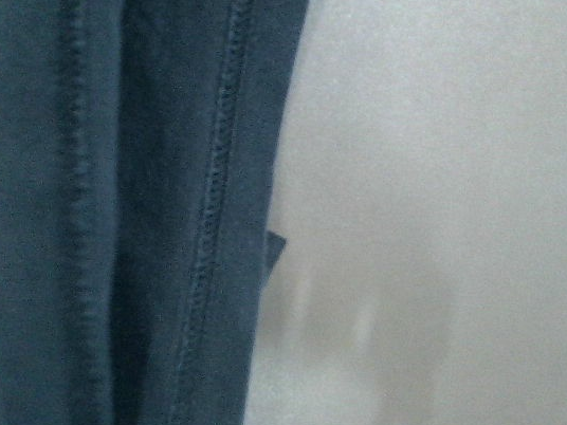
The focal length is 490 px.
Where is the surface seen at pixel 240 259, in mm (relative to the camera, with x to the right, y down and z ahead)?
(-12, 13, 135)

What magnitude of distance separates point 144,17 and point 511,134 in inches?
4.63

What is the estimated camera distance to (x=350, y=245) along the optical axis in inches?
5.96

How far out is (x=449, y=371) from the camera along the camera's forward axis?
165 millimetres

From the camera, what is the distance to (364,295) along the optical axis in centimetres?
15.4

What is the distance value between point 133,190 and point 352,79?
0.070m

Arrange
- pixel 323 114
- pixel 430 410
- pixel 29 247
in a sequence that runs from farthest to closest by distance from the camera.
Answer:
pixel 430 410, pixel 323 114, pixel 29 247

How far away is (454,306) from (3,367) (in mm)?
134

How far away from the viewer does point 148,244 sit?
5.04 inches

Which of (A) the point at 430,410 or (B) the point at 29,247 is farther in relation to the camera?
(A) the point at 430,410

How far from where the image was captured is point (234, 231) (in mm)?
134

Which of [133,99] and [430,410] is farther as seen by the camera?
[430,410]

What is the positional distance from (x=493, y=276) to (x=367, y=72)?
0.081 meters

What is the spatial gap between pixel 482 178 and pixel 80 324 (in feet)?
0.422

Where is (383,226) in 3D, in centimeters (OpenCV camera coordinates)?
(3.1, 0.5, 15.3)

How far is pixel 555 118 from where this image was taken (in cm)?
16.3

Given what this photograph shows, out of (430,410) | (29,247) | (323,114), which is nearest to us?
(29,247)

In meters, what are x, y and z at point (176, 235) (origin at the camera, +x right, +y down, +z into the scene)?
(-0.028, 0.006, 0.128)

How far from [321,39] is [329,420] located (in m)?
0.118

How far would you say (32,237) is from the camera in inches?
4.80

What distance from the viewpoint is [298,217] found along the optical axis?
146 millimetres

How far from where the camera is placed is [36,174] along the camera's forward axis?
0.121m
